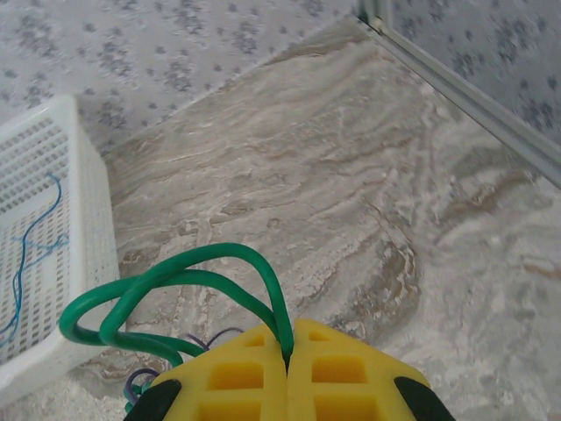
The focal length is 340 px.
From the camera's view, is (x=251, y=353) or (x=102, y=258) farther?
(x=102, y=258)

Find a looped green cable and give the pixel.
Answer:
(211,251)

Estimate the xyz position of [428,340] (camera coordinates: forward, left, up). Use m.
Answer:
(0.260, -0.112, -0.099)

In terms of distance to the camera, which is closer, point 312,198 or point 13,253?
point 312,198

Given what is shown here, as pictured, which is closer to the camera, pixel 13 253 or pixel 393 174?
pixel 393 174

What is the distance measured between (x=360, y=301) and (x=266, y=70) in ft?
1.197

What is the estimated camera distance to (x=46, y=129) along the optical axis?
1.475 ft

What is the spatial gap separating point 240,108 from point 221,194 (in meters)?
0.144

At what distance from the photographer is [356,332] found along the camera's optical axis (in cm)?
27.9

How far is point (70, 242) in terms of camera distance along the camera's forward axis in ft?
0.932

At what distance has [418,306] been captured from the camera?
274 mm

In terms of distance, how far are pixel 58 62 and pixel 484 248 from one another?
530 mm

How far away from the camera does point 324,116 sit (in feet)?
1.369

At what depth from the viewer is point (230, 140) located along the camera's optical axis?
1.470 ft

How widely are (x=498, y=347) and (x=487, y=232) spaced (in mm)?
93

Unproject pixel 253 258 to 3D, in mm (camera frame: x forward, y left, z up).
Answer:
(89, 7, -12)

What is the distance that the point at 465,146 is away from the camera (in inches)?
13.18

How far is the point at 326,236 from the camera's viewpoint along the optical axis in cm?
33.2
